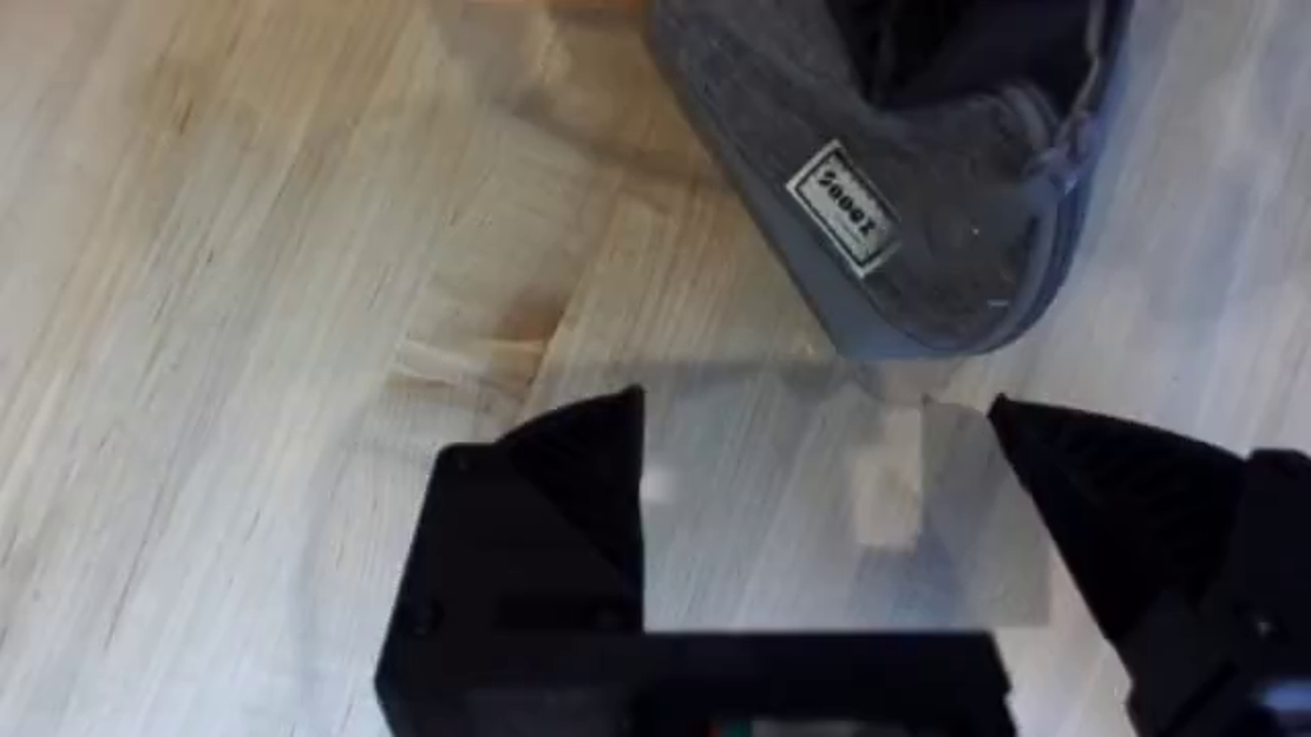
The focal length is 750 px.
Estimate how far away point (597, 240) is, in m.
0.259
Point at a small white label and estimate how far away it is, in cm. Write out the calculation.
Location: (834, 193)
Edge pixels: (809, 161), (887, 257)
Size in pixels = √((887 − 809)² + (257 − 161)²) = 124 px
Real size ≈ 3.5 cm
Depth = focal length × real size ÷ size in pixels = 750 × 3.5 ÷ 124 = 21.2 cm
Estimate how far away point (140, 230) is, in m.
0.257
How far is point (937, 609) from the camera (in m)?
0.249
